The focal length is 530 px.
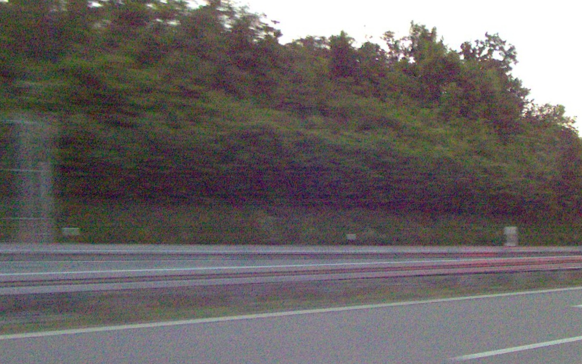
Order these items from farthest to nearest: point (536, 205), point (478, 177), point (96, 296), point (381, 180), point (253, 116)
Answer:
point (536, 205)
point (478, 177)
point (381, 180)
point (253, 116)
point (96, 296)

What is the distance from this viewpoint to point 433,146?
107ft

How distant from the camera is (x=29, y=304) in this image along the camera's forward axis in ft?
31.5

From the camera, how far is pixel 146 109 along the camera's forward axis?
25.2m

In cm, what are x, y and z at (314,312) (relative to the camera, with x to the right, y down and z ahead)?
(43, 223, 930)

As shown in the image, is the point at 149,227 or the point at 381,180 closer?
the point at 149,227

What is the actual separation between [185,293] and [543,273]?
11214 mm

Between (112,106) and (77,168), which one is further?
(112,106)

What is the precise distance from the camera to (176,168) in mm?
23385

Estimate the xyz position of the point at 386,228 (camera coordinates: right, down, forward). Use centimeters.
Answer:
(506, 235, 2760)

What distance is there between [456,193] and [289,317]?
2575cm

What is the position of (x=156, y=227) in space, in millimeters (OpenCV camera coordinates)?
(-5458, 1814, 22048)

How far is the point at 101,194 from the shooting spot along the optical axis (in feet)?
75.1

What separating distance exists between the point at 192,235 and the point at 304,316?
14047 millimetres

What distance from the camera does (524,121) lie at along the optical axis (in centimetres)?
4493

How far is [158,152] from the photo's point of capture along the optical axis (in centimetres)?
2337

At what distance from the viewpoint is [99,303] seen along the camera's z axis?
9.53 meters

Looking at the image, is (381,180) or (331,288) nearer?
(331,288)

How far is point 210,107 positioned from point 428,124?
19350 mm

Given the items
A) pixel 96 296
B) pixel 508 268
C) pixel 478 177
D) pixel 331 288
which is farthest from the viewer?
pixel 478 177

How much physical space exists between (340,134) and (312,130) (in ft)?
4.99

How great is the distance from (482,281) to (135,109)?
17.2 meters

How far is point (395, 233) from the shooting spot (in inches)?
1078
